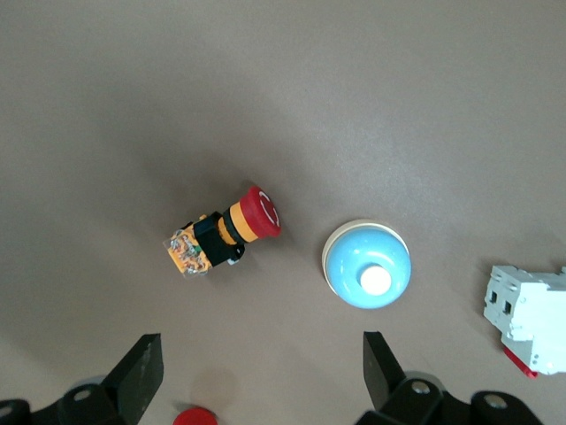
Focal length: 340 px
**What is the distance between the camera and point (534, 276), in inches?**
10 in

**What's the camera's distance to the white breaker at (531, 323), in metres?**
0.23 m

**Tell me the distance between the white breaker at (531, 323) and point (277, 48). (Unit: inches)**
10 in

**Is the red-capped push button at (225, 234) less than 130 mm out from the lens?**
no

